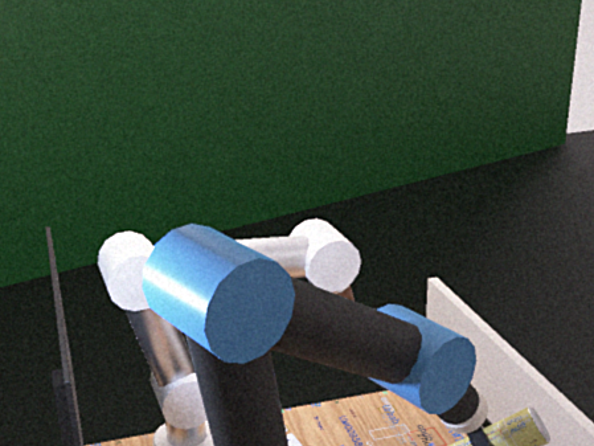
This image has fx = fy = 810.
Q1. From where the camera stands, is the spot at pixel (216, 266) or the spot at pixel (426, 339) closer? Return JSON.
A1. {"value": "spot at pixel (216, 266)"}

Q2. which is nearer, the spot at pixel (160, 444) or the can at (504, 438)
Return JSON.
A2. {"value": "can at (504, 438)"}

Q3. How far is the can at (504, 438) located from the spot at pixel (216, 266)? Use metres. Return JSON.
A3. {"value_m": 0.60}

